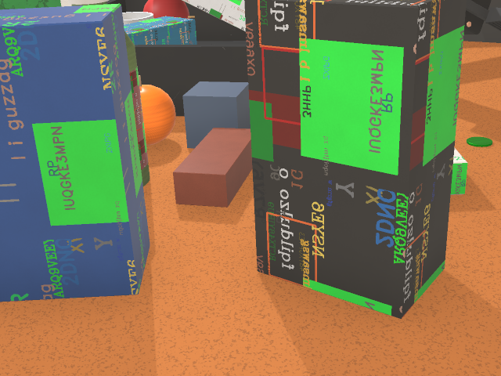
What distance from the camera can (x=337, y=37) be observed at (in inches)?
12.76

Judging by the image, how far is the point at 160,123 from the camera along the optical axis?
2.010 feet

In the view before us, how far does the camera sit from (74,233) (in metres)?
0.378

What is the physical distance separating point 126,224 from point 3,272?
7.9 centimetres

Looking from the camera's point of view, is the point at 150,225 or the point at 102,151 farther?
the point at 150,225

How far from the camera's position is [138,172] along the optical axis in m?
0.420

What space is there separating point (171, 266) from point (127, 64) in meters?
0.129

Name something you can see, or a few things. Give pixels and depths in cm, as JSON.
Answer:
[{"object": "coin", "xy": [479, 142], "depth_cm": 60.1}, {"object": "block", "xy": [214, 168], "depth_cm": 50.3}]

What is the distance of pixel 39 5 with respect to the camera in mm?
3061

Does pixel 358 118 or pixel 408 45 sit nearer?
pixel 408 45

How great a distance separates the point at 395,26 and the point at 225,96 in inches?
12.06

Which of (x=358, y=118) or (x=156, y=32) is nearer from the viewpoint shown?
(x=358, y=118)

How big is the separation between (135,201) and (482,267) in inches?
8.47

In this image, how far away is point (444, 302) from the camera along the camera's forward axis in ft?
1.229

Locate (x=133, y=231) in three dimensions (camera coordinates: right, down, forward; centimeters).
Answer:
(-6.8, 2.5, 38.9)

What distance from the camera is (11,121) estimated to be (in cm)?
35.1

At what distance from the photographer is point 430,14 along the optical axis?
308mm

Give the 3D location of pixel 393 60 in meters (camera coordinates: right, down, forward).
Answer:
(0.067, -0.059, 0.311)
